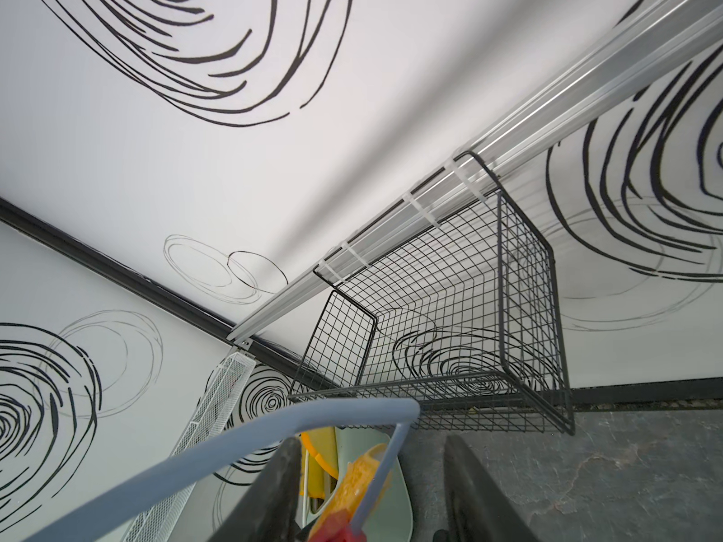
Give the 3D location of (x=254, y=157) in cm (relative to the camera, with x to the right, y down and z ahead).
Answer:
(-11.8, -11.8, 34.2)

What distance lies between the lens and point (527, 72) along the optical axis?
0.689 ft

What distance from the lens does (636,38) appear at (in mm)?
167

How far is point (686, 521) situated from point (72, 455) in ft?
3.007

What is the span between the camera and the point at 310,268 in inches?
17.96

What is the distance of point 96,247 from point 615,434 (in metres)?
0.962

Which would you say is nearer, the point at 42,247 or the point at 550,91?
the point at 550,91

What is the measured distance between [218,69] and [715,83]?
14.80 inches

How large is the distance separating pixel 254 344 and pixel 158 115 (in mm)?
568

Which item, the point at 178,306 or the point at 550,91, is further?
the point at 178,306

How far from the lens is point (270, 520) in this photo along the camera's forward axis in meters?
0.065

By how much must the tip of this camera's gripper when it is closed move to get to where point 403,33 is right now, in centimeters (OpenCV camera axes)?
(2.6, -20.8, 11.8)

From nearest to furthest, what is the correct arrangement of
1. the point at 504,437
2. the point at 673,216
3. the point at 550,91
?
the point at 550,91
the point at 673,216
the point at 504,437

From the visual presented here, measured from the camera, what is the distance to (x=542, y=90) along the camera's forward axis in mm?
205

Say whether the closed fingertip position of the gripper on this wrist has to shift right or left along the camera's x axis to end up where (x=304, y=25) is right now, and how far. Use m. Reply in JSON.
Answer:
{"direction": "left", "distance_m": 0.047}

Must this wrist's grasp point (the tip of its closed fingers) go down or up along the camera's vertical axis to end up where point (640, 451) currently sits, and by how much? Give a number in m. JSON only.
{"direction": "down", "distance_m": 0.158}

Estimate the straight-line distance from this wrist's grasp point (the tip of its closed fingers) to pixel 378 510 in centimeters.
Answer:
54.6

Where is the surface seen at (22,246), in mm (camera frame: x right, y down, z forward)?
(-675, -45, 631)

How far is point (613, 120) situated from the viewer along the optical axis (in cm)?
22.4

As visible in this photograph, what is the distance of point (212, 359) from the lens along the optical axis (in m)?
0.755

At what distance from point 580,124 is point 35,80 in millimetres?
545

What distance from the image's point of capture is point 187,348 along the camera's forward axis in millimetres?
732

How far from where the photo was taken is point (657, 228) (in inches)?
10.87

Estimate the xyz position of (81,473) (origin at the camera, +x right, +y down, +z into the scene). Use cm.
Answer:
(-51.3, 34.7, 57.7)

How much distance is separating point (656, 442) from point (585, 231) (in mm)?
269

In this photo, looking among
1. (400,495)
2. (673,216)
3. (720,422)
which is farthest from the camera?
(400,495)

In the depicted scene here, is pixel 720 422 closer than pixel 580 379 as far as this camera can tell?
Yes
